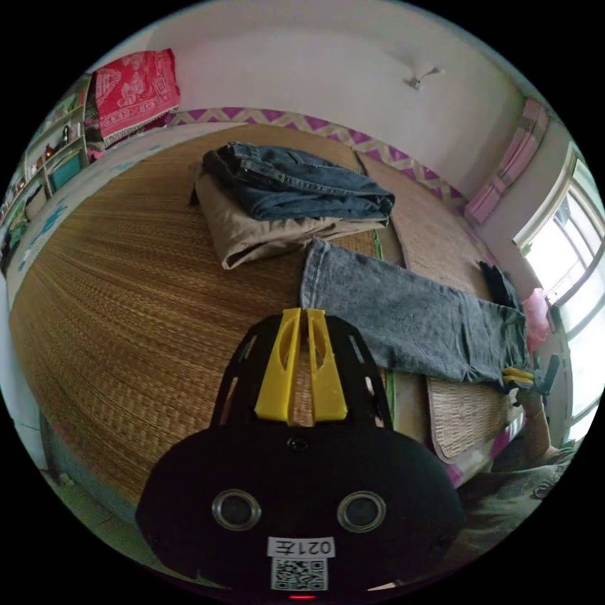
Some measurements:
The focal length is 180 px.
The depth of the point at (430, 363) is 28.2 cm.
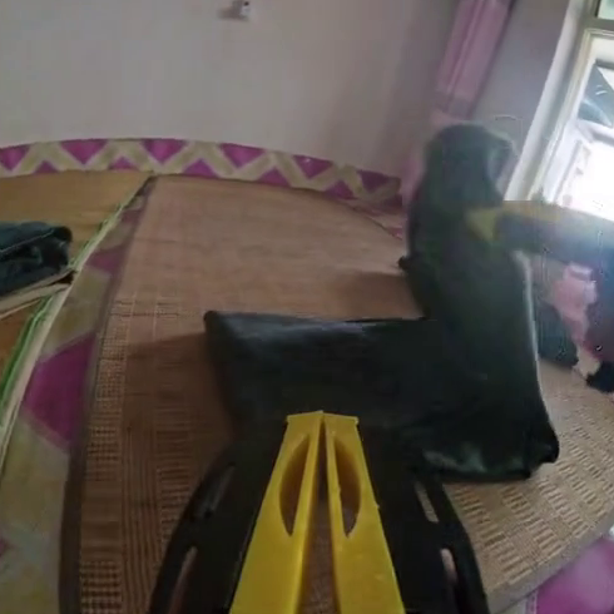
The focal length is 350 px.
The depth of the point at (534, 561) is 25.2 cm.
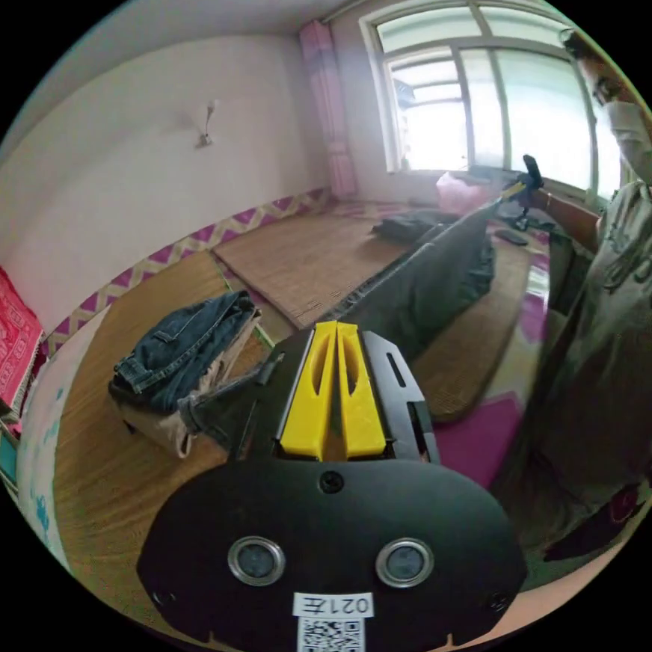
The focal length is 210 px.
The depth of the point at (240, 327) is 55.2 cm.
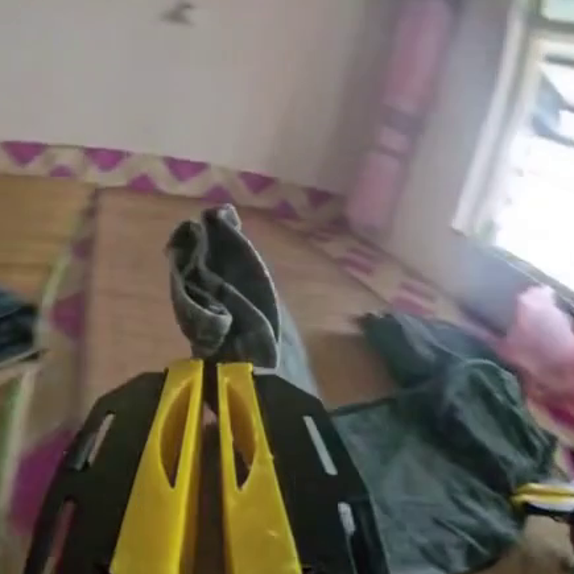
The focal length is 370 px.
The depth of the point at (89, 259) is 92.1 cm.
